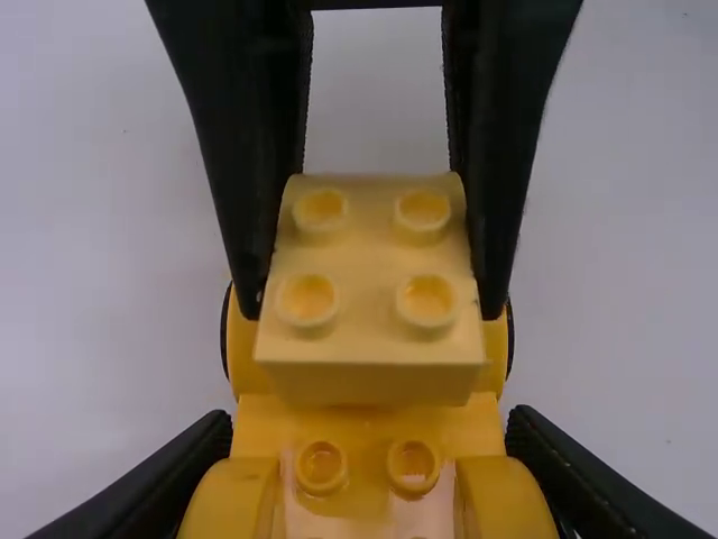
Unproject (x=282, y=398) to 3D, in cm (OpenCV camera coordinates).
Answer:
(-1.5, 2.2, 7.7)

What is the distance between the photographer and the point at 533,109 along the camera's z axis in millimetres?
61

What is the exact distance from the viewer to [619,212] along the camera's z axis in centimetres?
14.2

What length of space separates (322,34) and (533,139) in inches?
7.11

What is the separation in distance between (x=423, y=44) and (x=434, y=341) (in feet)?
0.596

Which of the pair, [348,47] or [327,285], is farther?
[348,47]

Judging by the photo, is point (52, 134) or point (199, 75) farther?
point (52, 134)

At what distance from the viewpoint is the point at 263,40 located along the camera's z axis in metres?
0.073

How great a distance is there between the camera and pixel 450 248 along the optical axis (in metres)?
0.076

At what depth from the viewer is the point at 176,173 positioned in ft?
0.497

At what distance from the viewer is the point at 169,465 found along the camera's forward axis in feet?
0.223

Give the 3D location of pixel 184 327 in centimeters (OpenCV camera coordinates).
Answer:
(-4.9, 1.4, 11.7)

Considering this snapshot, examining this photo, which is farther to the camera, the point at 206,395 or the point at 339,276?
the point at 206,395

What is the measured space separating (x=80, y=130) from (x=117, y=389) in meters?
0.112

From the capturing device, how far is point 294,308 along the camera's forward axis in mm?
70

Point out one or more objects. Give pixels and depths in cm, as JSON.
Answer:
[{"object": "pale block", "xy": [365, 292], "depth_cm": 7.1}]

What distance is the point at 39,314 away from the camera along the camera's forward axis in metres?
0.118
